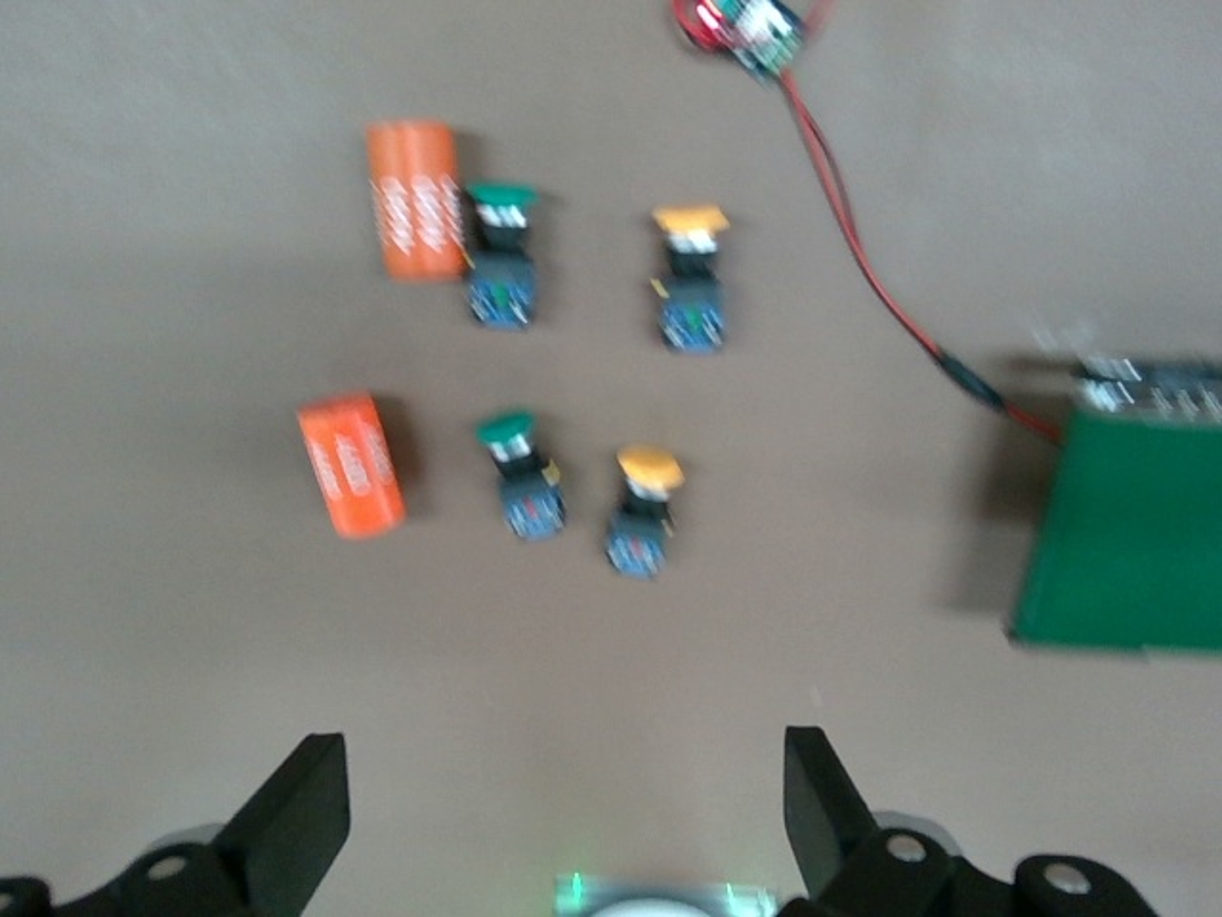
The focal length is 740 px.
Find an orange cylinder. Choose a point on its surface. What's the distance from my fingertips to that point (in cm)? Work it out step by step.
Where the fingertips would meet: pixel (570, 746), depth ≈ 16.4 cm
Orange cylinder: pixel (413, 161), depth ≈ 39.1 cm
Forward = object depth - fingertip depth = 39.1 - 16.4 = 22.7 cm
Right of the fingertips ≈ -9.8 cm
Down from the fingertips ≈ -22.4 cm
Distance = sqrt(forward^2 + right^2 + down^2) = sqrt(22.7^2 + (-9.8)^2 + (-22.4)^2) = 33.4 cm
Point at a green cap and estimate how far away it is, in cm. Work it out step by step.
Pixel: (503, 428)
Edge pixels: (477, 434), (533, 420)
Span in the image = sqrt((533 - 477)^2 + (434 - 420)^2) = 58 px
Physical span ≈ 3.6 cm
Distance = focal length * physical span / span in the image = 740 * 3.6 / 58 = 45.9 cm
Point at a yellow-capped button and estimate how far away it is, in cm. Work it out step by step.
Pixel: (652, 467)
Edge pixels: (618, 457), (685, 480)
Span in the image = sqrt((685 - 618)^2 + (480 - 457)^2) = 71 px
Physical span ≈ 4.5 cm
Distance = focal length * physical span / span in the image = 740 * 4.5 / 71 = 46.9 cm
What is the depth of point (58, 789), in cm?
61.1
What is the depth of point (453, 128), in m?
0.42
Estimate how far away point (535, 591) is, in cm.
53.1
